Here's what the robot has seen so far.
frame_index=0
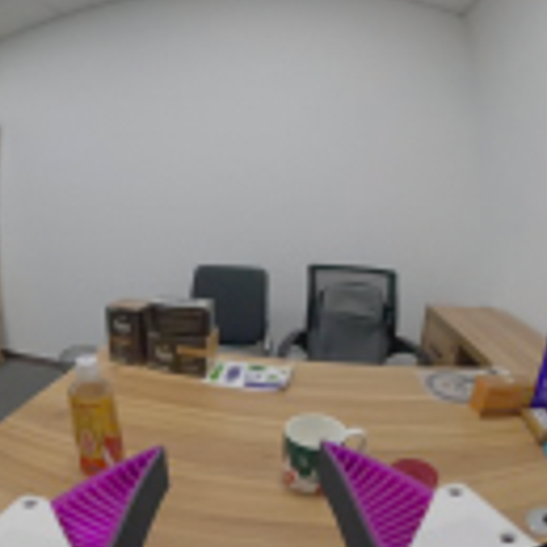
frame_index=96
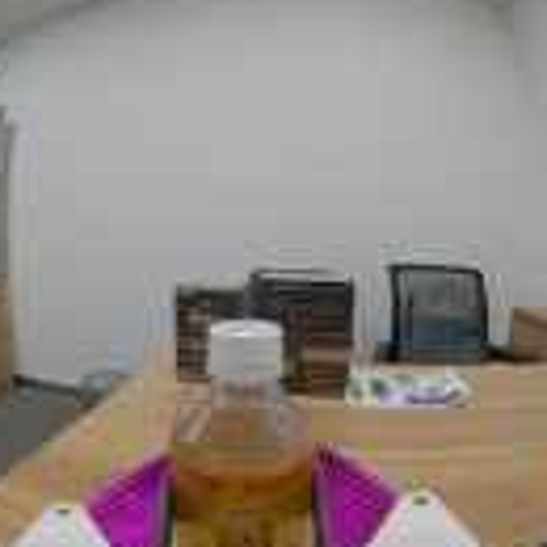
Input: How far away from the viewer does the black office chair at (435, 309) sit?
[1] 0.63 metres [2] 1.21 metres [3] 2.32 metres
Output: 2
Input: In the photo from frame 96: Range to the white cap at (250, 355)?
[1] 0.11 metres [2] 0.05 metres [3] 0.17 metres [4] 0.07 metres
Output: 1
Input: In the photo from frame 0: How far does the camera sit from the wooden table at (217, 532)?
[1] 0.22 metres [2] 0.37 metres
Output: 2
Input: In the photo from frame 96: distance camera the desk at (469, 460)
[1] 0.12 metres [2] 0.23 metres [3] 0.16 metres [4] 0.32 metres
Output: 4
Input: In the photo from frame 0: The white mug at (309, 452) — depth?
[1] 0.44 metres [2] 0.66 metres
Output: 1
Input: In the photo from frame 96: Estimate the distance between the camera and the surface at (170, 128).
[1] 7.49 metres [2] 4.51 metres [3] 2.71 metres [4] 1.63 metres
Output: 4
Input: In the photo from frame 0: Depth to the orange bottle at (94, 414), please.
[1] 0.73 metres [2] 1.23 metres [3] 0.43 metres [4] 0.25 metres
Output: 3
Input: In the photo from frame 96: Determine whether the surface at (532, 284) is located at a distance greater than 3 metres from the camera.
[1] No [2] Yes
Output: 1
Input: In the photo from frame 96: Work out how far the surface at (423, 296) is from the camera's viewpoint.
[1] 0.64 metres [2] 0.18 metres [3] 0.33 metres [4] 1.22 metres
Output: 4
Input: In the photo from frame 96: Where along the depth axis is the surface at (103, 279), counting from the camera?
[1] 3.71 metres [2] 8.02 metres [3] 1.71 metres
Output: 3
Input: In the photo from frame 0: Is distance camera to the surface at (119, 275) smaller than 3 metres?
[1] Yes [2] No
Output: 1
